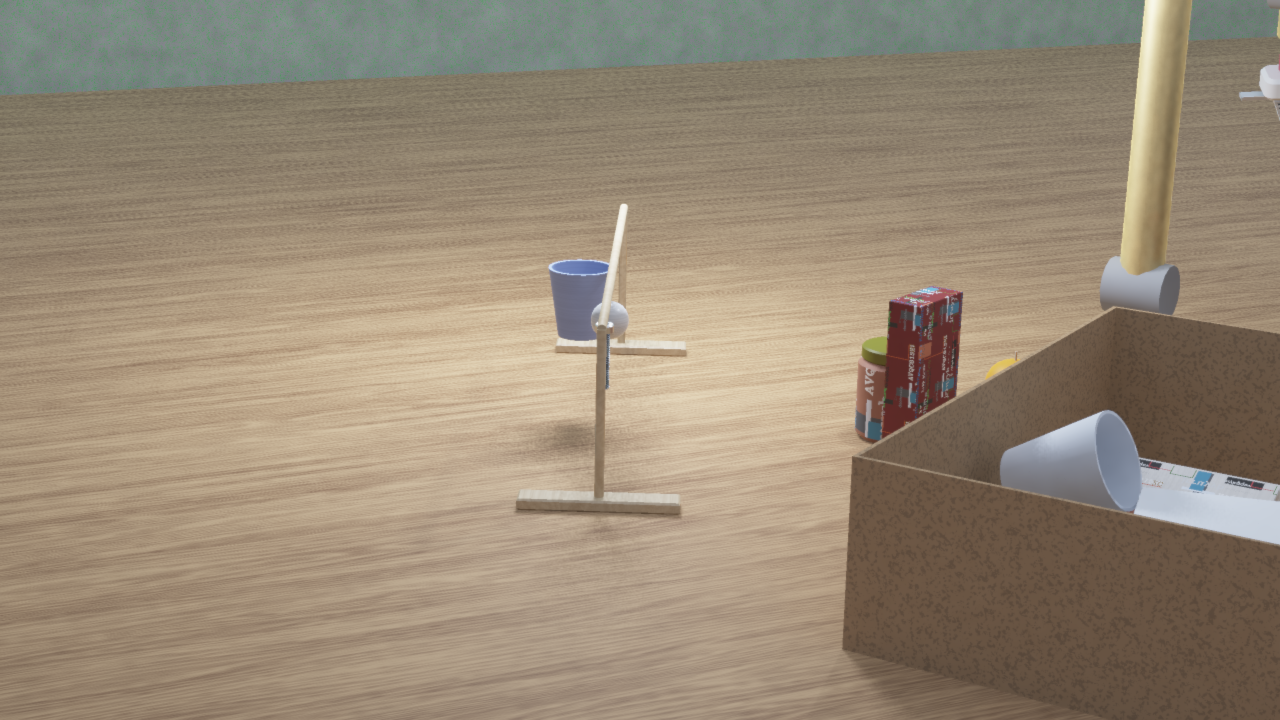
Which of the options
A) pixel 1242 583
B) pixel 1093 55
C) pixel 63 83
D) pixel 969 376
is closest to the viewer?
pixel 1242 583

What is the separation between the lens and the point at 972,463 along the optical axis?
6.392 ft

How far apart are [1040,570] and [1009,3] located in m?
3.890

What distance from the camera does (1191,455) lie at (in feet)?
7.247

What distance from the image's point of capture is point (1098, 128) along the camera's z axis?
427.8 centimetres

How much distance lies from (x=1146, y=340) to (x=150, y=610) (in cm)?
104.3

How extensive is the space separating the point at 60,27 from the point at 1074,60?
7.875ft

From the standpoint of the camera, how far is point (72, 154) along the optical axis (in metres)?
3.783

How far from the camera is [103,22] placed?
4426 millimetres

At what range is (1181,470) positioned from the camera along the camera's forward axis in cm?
195.9

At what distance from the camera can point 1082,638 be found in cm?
165.9

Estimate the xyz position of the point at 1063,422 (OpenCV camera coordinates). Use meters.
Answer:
(0.424, 0.063, 2.138)

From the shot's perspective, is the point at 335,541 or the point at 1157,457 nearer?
the point at 335,541

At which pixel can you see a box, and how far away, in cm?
(921, 355), 215.1 cm

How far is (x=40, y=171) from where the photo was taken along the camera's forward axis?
11.913 ft

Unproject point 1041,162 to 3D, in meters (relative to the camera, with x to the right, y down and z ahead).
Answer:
(0.736, -0.362, 3.910)

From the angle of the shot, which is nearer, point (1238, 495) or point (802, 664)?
point (802, 664)

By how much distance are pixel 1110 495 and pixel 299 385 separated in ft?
3.319
